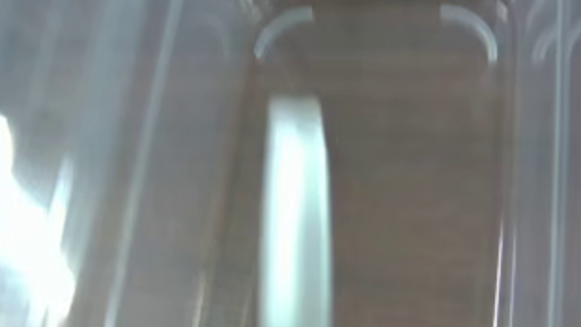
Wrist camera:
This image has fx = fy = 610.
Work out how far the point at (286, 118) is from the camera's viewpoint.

roughly 0.260 m

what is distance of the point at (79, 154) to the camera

roughly 0.274 m

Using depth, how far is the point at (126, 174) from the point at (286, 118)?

roughly 0.075 m

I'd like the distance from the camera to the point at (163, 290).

roughly 0.245 m

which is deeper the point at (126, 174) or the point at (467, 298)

the point at (126, 174)

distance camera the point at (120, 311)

roughly 0.246 m

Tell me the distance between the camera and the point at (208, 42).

roughly 0.279 m

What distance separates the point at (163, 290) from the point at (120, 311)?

roughly 0.021 m

